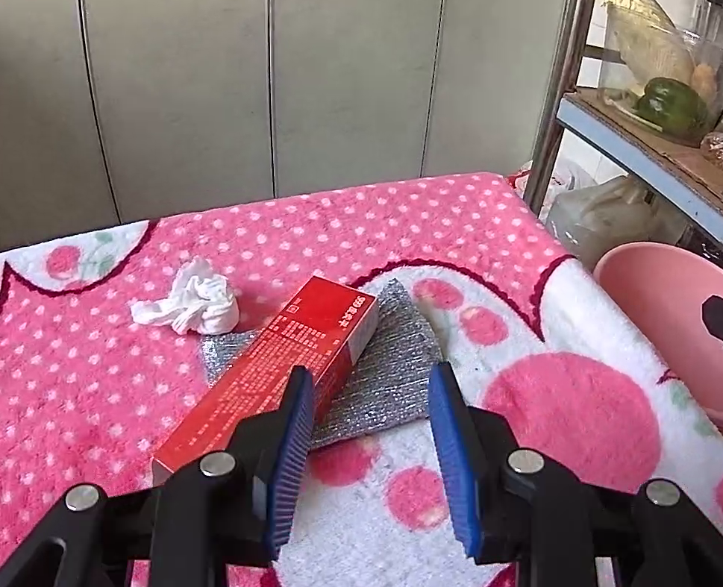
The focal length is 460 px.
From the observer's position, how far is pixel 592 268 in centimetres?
65.4

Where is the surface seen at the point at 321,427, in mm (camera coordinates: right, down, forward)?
(-20, 66, 219)

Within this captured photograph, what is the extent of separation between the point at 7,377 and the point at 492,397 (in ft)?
0.958

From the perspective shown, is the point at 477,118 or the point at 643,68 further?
the point at 477,118

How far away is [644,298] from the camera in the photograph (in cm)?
44.8

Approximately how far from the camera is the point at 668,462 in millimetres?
205

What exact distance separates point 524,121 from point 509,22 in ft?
1.016

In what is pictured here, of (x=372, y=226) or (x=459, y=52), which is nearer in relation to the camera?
(x=372, y=226)

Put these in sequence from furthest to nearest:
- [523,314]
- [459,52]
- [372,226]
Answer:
[459,52]
[372,226]
[523,314]

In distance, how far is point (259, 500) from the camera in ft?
0.249

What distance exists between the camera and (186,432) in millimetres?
185

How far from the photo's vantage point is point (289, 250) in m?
0.320

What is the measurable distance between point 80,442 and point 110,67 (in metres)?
0.867

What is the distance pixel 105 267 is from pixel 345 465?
213mm

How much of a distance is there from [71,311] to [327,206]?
0.204 meters

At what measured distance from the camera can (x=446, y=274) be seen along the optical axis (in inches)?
12.45

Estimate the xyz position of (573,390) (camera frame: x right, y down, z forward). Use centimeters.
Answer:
(12.3, 5.8, 24.6)

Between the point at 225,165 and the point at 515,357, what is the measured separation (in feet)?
3.025

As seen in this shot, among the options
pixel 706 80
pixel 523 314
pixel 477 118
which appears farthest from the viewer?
pixel 477 118

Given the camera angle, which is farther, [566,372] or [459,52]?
[459,52]

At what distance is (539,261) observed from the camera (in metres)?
0.321

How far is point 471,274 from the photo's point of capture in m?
0.317

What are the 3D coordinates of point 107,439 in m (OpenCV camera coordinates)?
(-0.132, 0.078, 0.205)
